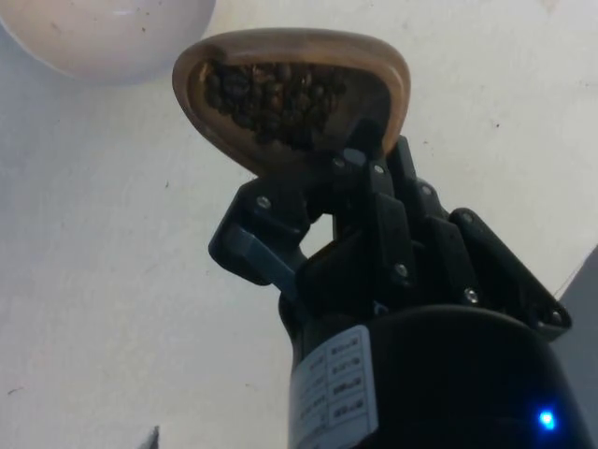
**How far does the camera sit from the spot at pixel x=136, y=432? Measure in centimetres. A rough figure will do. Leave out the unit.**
61

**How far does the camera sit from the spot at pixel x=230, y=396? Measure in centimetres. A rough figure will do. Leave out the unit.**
63

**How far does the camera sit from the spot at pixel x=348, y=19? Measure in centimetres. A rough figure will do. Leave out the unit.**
41

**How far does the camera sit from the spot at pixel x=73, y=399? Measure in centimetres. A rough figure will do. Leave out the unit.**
55

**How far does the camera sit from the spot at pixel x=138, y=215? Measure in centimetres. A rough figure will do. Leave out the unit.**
45

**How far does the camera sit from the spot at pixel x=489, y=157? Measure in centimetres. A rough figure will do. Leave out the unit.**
54

